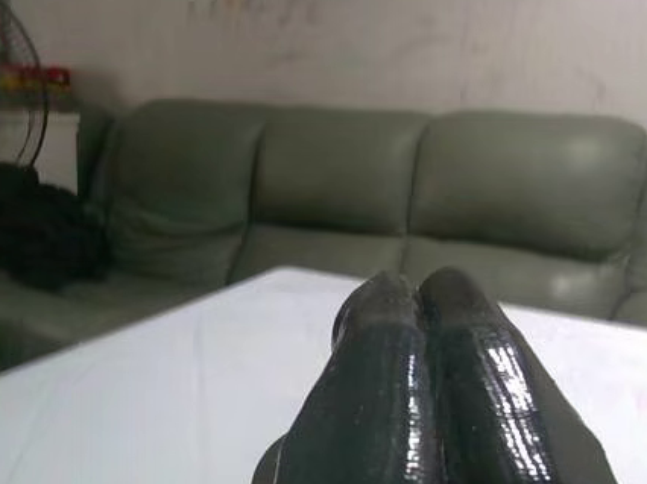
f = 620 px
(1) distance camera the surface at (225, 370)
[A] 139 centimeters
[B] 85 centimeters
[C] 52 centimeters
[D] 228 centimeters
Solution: C
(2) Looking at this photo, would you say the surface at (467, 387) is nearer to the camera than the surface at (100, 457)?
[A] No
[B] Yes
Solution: B
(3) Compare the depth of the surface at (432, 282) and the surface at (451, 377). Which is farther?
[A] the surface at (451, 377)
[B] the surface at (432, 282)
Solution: B
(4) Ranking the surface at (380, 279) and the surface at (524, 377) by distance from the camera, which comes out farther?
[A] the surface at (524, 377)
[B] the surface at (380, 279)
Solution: B
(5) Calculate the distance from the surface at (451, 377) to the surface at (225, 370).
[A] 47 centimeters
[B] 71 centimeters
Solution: A
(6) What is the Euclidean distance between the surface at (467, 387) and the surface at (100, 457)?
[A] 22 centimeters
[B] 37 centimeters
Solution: B
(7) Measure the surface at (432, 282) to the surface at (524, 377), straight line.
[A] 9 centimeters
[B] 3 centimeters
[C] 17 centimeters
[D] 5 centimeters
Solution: B
